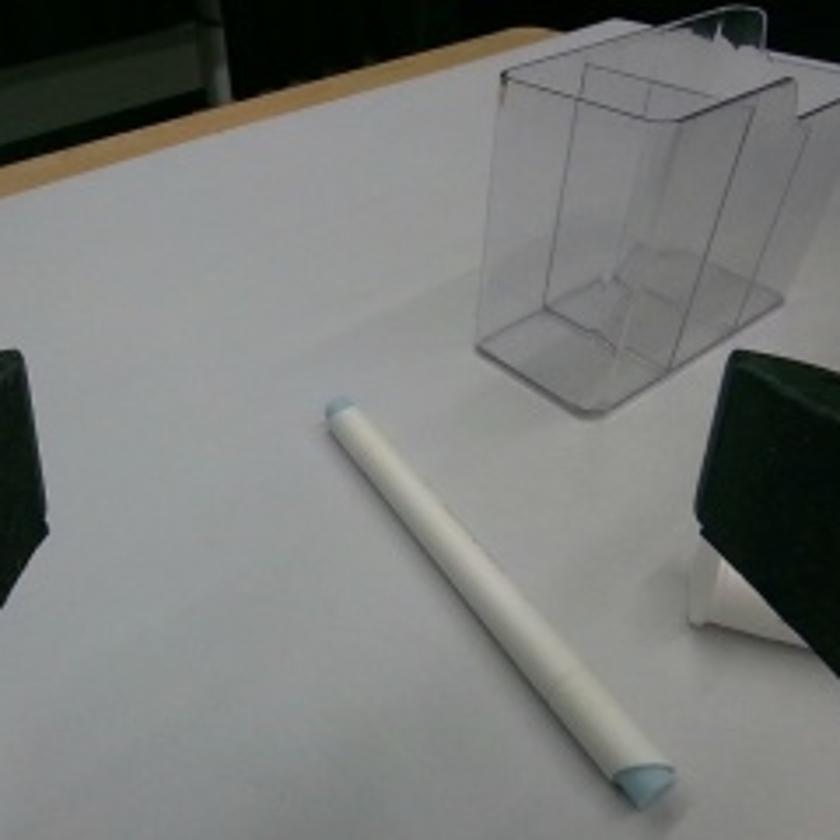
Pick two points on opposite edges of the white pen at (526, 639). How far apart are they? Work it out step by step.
Real size ~ 14.6 cm
Edge pixels: (327, 406), (657, 792)
Apparent size = sqrt((657 - 327)**2 + (792 - 406)**2) = 508 px
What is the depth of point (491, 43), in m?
0.684
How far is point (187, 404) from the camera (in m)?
0.280
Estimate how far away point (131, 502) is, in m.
0.243
